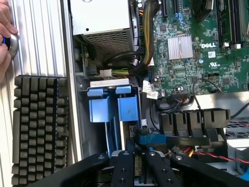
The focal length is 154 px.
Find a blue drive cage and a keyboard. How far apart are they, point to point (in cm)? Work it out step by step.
Blue drive cage: at (112, 107), depth ≈ 19.6 cm
Keyboard: at (39, 128), depth ≈ 32.1 cm
Difference in the image plane ≈ 17.3 cm
Depth difference = 32.1 - 19.6 = 12.5 cm
Distance = √(difference in the image plane² + depth difference²) = √(17.3² + 12.5²) = 21.3 cm
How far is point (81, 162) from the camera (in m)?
0.094
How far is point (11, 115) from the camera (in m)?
0.363
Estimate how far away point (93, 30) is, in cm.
16.5
